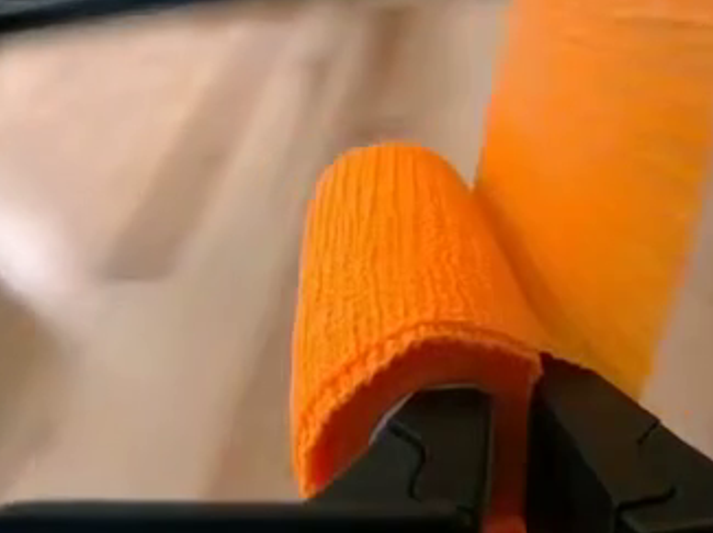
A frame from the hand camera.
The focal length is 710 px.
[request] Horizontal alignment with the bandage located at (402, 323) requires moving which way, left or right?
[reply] Easy: left.
